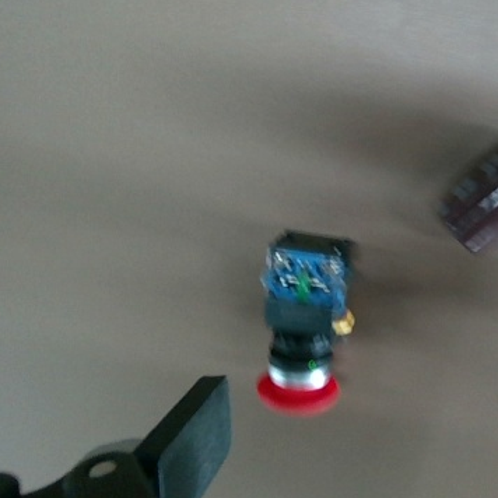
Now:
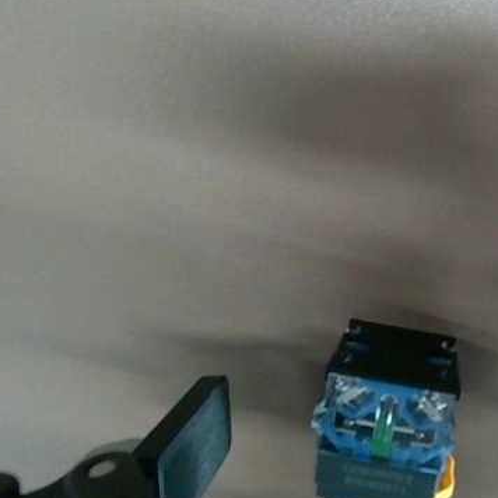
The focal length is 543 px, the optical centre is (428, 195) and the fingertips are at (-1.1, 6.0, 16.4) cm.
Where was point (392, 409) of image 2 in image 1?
[308, 272]
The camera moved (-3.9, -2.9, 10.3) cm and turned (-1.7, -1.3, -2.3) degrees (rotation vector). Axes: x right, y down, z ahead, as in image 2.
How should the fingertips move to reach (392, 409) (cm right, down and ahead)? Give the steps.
In image 1: (308, 272)
Lens distortion: small
Without the rotation = (308, 272) rotated by (1.7, 1.3, 2.3) degrees = (319, 251)
Disparity in y = 251 − 409 = -158 px
Pixels from centre = 251 − 195 = 56 px
Depth = (focal length × move down − pixels from centre × move ahead) / disparity = (543 × (-2.9) − 56 × 10.3) / (-158) = (-1574.7 − 576.8) / (-158) = -2151.5 / (-158) = 13.6 cm
Right of the camera = (x − centre x) × depth / focal length = (392 − 428) × 13.6 / 543 = -0.9 cm
Down from the camera = (y − centre y) × depth / focal length = (409 − 195) × 13.6 / 543 = 5.4 cm
From the fingertips = (right, down, depth) − fingertips = (-0.9, 5.4, 13.6) − (-1.1, 6.0, 16.4) = (0.2, -0.6, -2.8) cm
Between the fingers? maybe
